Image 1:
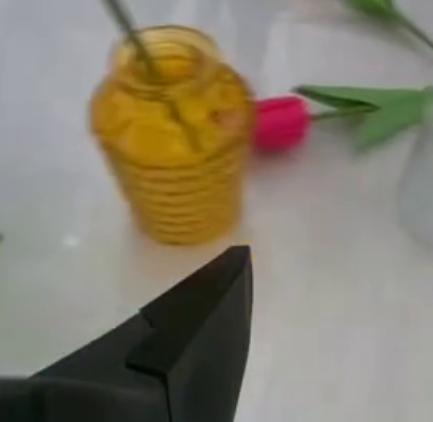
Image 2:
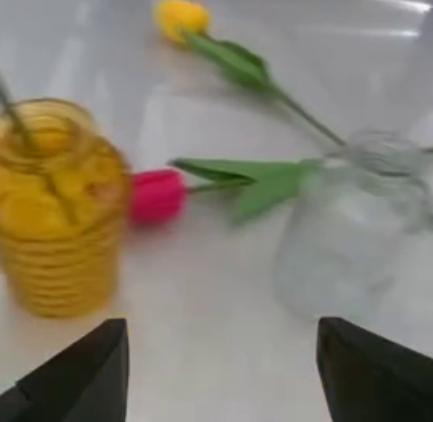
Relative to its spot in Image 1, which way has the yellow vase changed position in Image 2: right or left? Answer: left
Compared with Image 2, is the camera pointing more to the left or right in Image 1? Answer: left
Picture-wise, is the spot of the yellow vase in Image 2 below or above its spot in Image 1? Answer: below
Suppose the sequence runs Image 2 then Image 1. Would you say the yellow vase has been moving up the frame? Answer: yes
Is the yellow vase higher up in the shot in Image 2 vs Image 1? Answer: no
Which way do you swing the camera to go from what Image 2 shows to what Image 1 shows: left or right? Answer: left
